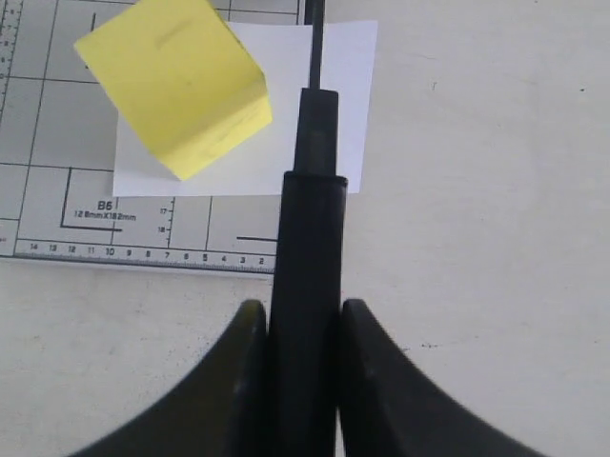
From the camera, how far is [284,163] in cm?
25.6

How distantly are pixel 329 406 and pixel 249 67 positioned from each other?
15.2 centimetres

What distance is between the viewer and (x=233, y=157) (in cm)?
25.6

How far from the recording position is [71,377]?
10.81 inches

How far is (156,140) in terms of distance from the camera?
0.662ft

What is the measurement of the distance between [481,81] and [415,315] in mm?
154

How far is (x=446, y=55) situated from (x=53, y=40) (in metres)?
0.236

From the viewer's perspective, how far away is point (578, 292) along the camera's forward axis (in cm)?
27.9

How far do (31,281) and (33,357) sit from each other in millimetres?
44

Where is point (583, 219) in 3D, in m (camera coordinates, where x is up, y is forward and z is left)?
(-0.007, 0.286, -0.169)

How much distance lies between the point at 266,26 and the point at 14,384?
9.93 inches

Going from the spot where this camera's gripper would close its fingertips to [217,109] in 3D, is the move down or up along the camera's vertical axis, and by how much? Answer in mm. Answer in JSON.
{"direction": "up", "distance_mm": 75}

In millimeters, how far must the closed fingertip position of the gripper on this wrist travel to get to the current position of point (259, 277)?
128

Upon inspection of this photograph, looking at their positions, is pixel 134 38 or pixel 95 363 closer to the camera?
pixel 134 38

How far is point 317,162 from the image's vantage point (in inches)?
5.60

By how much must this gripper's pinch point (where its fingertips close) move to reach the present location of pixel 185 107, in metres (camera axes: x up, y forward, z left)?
(0.075, 0.080, 0.050)

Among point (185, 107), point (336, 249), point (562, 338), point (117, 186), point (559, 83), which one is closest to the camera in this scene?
point (336, 249)

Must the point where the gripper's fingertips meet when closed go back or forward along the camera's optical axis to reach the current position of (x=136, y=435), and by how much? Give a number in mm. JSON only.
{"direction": "back", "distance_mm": 57}

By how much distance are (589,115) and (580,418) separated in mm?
181

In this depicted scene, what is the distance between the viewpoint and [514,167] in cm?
29.2

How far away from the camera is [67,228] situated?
0.251m

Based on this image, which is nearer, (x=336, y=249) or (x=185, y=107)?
(x=336, y=249)

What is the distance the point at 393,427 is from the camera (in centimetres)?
6.5

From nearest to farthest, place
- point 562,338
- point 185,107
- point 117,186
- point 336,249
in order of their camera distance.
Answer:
point 336,249 < point 185,107 < point 117,186 < point 562,338

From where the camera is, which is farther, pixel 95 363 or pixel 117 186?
pixel 95 363

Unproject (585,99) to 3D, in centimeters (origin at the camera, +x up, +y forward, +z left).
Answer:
(6.9, 29.8, -17.7)

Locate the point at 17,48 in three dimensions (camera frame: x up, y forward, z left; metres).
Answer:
(0.091, 0.268, 0.161)
